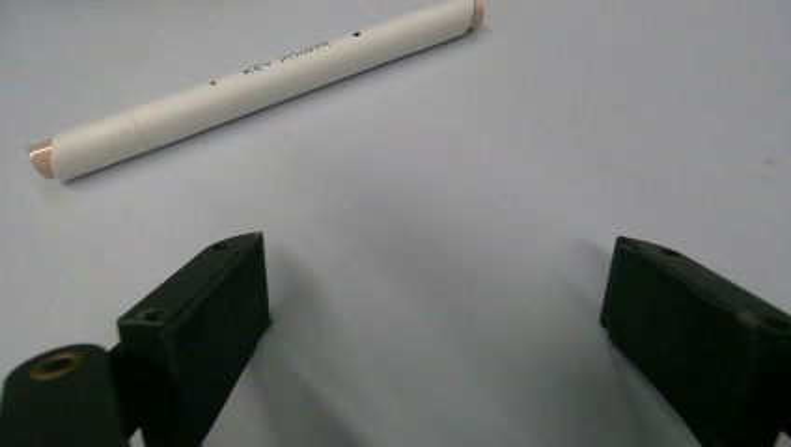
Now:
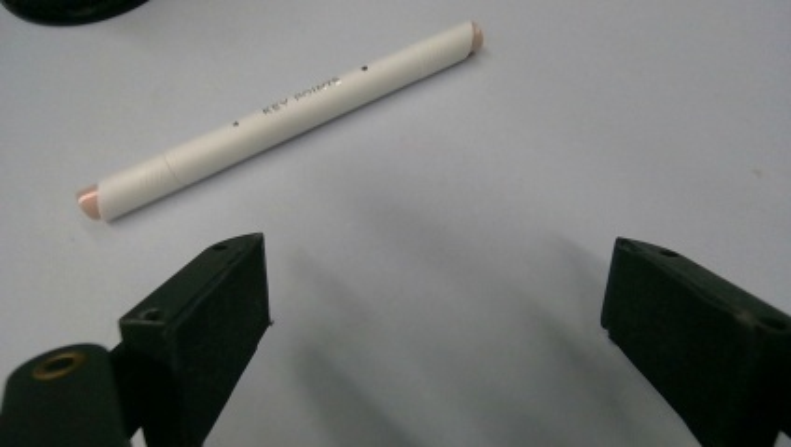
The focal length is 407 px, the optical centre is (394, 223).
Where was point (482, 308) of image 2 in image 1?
[472, 293]
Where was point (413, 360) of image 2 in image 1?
[395, 346]
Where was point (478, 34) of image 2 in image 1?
[479, 8]
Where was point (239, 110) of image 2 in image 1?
[219, 70]
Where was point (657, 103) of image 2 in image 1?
[661, 91]
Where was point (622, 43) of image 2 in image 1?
[626, 29]
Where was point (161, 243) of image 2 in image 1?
[122, 208]
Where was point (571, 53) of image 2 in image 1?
[575, 35]
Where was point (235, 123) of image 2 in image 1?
[213, 83]
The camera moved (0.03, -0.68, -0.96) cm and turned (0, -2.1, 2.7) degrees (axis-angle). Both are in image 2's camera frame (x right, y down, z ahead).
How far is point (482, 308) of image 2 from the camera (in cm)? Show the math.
Same point in image 1: (472, 293)
Lens distortion: small
Without the rotation = (472, 293) rotated by (0, 2.1, -2.7) degrees = (491, 289)
Shift in y = 289 − 308 = -19 px
Pixels from centre = 289 − 223 = 66 px
Depth = (focal length × move down − pixels from centre × move ahead) / shift = (407 × (-0.68) − 66 × (-0.96)) / (-19) = (-276.76 − (-63.36)) / (-19) = -213.4 / (-19) = 11.2 cm
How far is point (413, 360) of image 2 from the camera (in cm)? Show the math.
Same point in image 1: (395, 346)
Lens distortion: small
Without the rotation = (395, 346) rotated by (0, 2.1, -2.7) degrees = (416, 346)
Shift in y = 346 − 360 = -14 px
Pixels from centre = 346 − 223 = 123 px
Depth = (focal length × move down − pixels from centre × move ahead) / shift = (407 × (-0.68) − 123 × (-0.96)) / (-14) = (-276.76 − (-118.08)) / (-14) = -158.68 / (-14) = 11.3 cm
